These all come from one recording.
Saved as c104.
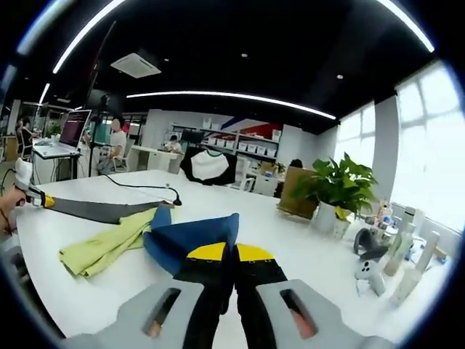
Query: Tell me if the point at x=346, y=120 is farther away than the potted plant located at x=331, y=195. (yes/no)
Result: Yes
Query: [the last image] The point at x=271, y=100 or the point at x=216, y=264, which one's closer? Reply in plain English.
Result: The nearer one is the point at x=216, y=264.
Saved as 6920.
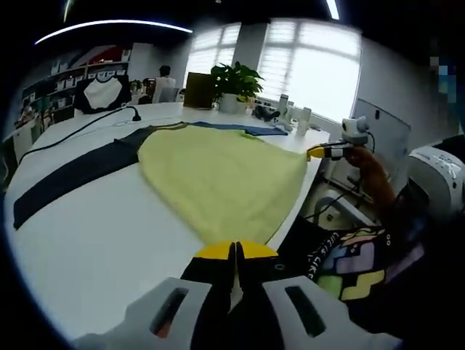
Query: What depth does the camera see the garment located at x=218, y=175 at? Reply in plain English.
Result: Looks like 24.1 centimetres.
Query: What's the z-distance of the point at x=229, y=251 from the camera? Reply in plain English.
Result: Around 9.5 centimetres.
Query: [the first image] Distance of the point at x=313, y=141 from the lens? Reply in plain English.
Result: It's 479.7 centimetres away.
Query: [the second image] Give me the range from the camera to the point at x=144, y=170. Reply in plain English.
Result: Close to 20.9 centimetres.
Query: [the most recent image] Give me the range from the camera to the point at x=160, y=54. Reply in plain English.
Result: About 352.0 centimetres from the camera.
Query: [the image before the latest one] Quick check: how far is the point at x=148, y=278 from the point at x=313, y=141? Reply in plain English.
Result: Estimated: 569.3 centimetres.
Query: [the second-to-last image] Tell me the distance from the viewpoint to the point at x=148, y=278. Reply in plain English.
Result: I'd estimate 19.7 centimetres.
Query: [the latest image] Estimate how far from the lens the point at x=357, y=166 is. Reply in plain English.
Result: Somewhere near 33.3 centimetres.
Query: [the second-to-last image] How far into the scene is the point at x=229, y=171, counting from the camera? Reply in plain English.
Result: That's 120.5 centimetres.
